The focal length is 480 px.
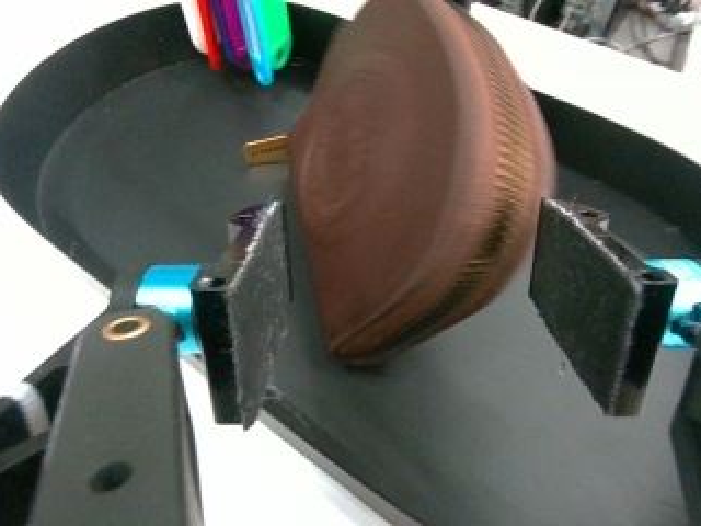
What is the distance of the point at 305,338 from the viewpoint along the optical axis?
15.8cm

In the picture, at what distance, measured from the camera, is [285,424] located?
0.118 metres

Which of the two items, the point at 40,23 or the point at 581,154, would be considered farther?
the point at 40,23

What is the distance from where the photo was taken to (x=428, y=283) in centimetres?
11.3

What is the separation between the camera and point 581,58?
0.867ft

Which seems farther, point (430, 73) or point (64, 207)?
point (64, 207)

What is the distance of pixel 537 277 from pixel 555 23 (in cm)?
152.2

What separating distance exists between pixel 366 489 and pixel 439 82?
9.1 centimetres

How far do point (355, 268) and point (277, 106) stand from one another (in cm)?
12.4

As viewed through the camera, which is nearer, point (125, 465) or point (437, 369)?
point (125, 465)

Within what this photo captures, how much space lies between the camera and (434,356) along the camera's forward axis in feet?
0.498

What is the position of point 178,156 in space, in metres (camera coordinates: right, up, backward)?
(-0.075, 0.046, -0.211)

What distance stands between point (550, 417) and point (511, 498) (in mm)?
27

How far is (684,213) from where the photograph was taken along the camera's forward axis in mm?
164

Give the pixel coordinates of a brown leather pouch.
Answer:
[415,178]

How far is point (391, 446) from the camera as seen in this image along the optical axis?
0.136m

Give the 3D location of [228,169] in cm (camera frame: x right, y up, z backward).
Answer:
(-5.2, 4.0, -20.6)

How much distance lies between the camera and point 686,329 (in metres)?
0.073
